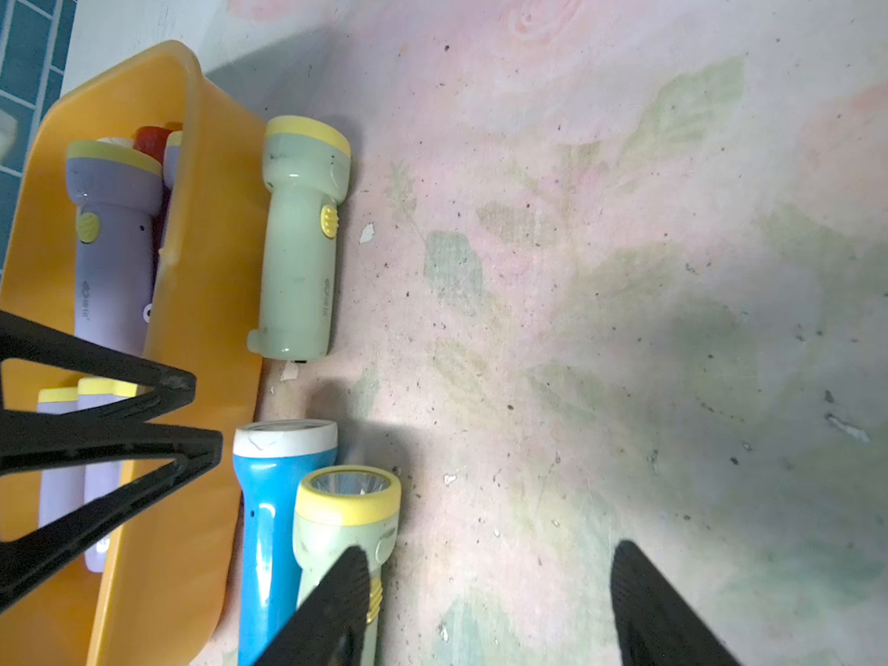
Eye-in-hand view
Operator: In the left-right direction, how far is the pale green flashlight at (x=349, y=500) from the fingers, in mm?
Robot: left 55 millimetres
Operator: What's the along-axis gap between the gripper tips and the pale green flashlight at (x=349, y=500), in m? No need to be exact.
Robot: approx. 0.06 metres
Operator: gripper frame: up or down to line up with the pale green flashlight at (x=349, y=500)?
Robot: down
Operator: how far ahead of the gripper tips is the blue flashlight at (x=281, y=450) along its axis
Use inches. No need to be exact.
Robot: approx. 3 inches
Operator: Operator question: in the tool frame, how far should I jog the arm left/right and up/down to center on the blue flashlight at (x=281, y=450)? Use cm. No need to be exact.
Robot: left 9 centimetres and down 4 centimetres
